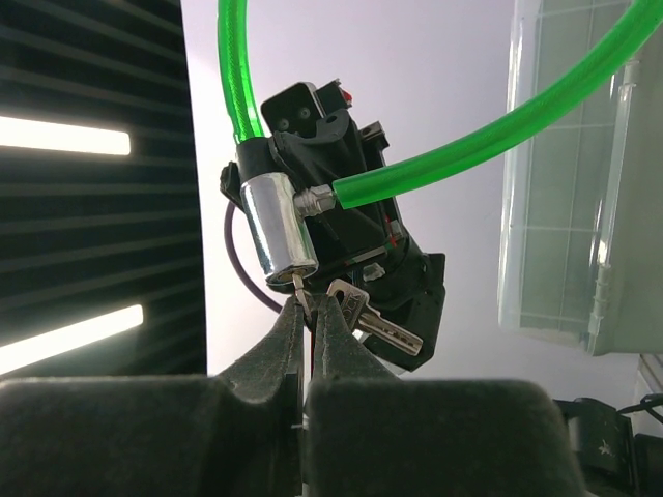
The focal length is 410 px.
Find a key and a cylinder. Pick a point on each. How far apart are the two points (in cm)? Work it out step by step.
Key: pixel (300, 293), depth ≈ 14.2 cm
Cylinder: pixel (276, 228), depth ≈ 14.6 cm
Difference across the image ≈ 2.5 cm
Depth difference = 14.6 - 14.2 = 0.4 cm
Straight-line distance = sqrt(difference across the image^2 + depth difference^2) = sqrt(2.5^2 + 0.4^2) = 2.5 cm
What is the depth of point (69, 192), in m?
2.49
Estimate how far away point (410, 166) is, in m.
0.14
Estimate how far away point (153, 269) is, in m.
2.99
